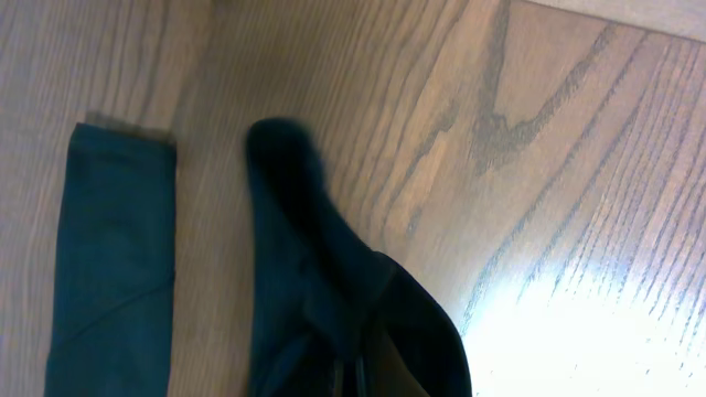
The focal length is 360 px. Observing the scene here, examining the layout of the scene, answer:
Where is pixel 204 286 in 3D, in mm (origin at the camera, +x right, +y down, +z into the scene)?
(-111, 68, 272)

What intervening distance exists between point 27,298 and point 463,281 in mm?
365

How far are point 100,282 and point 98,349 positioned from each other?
0.056 meters

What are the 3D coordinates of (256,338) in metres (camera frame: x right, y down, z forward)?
(-0.069, 0.104, 0.263)

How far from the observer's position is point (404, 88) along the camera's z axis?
0.235 m

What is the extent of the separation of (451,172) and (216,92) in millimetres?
178

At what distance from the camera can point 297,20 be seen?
24.8 cm

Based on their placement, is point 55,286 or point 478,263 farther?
point 55,286

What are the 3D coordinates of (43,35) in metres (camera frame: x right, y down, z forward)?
(-0.253, -0.133, 0.293)

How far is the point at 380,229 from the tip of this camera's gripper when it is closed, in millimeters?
149

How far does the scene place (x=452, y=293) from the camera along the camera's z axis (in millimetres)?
234

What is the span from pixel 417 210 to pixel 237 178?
0.131 metres

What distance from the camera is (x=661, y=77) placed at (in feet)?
0.671

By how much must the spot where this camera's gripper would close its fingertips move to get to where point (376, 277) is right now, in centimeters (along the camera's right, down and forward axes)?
(1.8, 1.8, 14.3)

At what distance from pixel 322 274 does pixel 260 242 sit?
0.167 feet

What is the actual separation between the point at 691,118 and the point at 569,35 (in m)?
0.082

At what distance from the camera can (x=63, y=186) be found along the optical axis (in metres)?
0.296

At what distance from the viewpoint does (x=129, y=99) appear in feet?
0.914

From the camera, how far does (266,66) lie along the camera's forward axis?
0.833ft

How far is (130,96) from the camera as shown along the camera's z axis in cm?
27.8

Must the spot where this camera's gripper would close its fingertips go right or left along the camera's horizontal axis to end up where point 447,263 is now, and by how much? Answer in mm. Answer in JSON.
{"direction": "right", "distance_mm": 64}

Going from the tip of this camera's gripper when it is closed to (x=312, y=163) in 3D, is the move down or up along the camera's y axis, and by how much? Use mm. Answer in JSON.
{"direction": "up", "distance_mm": 58}

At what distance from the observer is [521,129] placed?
221 mm
